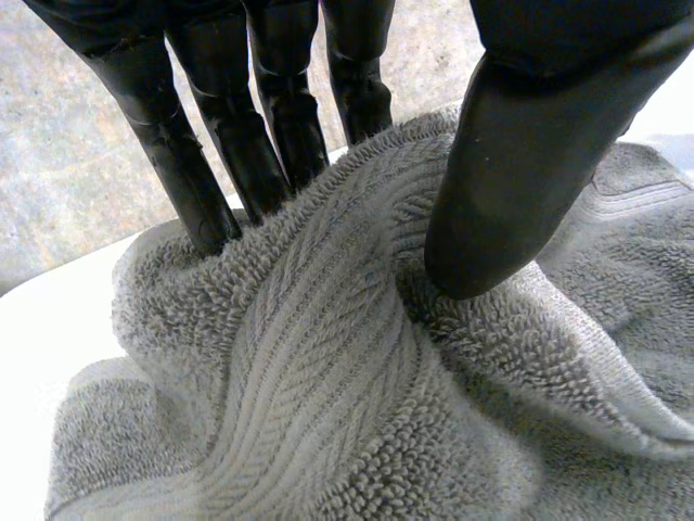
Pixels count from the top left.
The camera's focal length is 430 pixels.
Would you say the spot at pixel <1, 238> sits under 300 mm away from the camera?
No
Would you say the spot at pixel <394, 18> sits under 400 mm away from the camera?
No
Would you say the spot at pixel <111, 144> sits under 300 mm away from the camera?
No
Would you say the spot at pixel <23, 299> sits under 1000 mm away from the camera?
Yes
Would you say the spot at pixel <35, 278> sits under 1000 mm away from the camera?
Yes
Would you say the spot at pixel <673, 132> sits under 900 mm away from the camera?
Yes
